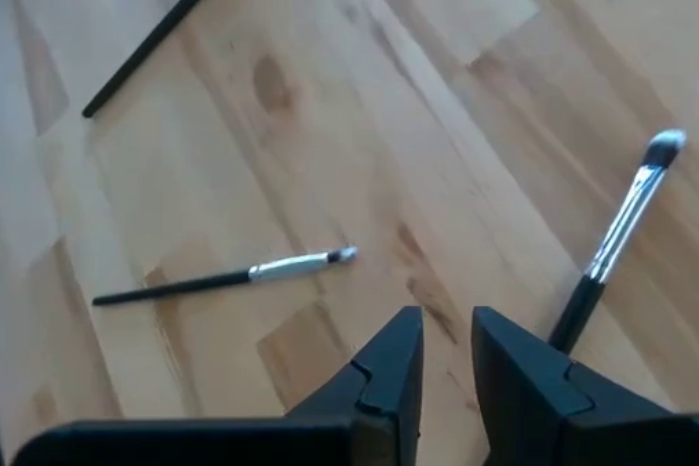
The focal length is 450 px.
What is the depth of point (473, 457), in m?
0.16
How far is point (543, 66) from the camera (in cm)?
16.4
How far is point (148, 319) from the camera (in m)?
0.22
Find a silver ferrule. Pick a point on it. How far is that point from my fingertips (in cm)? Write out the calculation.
Where the fingertips would meet: pixel (452, 324), depth ≈ 10.9 cm
Silver ferrule: pixel (648, 177), depth ≈ 14.4 cm
Ahead = object depth - fingertip depth = 14.4 - 10.9 = 3.5 cm
Right of the fingertips ≈ 6.7 cm
Down from the fingertips ≈ -4.2 cm
Total distance = sqrt(ahead^2 + right^2 + down^2) = sqrt(3.5^2 + 6.7^2 + (-4.2)^2) = 8.6 cm
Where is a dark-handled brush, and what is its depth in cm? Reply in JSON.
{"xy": [667, 142], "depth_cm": 14.3}
